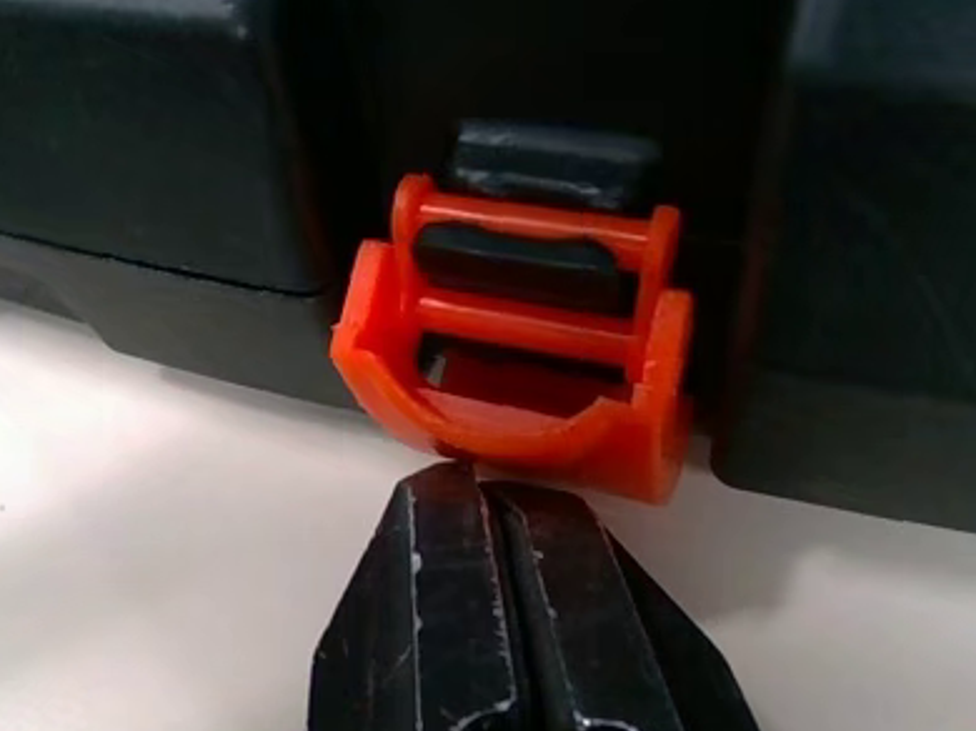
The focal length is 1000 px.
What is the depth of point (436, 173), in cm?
7.9
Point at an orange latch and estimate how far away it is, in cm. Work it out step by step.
Position in the image: (569, 396)
Edge pixels: (351, 285), (685, 360)
Size in pixels = sqrt((685 - 351)**2 + (360 - 285)**2) = 342 px
Real size ~ 2.7 cm
Depth = focal length * real size / size in pixels = 1000 * 2.7 / 342 = 7.9 cm
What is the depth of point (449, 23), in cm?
6.7
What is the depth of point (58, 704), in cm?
10.9
